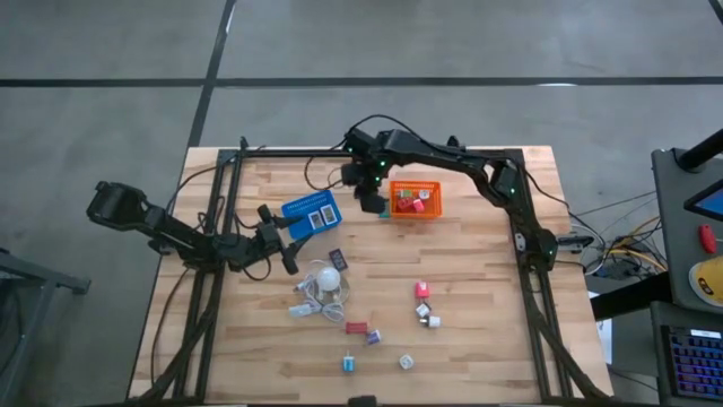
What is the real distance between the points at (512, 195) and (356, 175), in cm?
36.8
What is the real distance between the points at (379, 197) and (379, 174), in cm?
6.4
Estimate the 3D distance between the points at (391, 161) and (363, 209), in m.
0.167
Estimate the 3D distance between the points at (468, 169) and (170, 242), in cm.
68.5
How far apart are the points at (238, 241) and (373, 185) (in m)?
0.361
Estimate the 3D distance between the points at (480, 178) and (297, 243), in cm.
45.9
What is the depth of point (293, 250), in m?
0.875
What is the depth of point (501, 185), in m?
0.754
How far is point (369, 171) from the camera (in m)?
0.905
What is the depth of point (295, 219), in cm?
92.4
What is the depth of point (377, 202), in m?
0.923
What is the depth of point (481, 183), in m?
0.754
